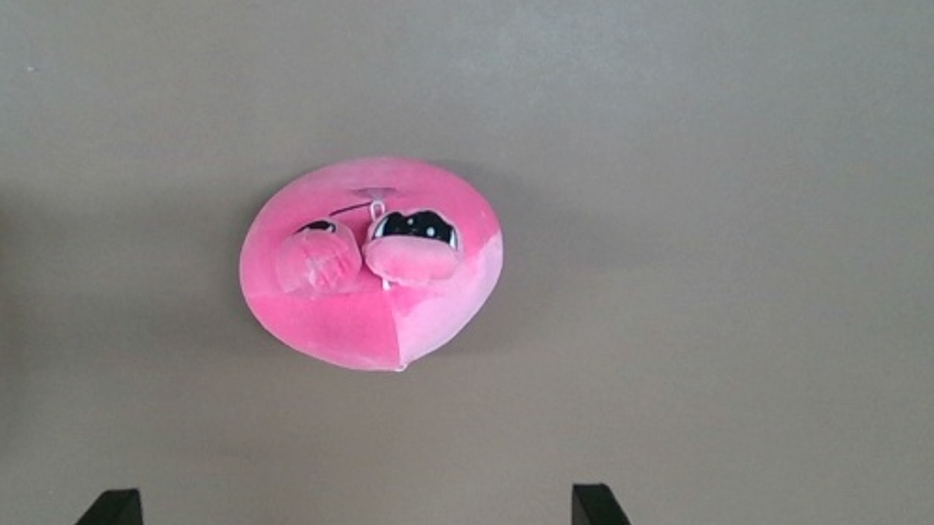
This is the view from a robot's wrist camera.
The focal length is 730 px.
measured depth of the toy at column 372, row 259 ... 41.5 centimeters
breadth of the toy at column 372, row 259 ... 18.2 centimeters
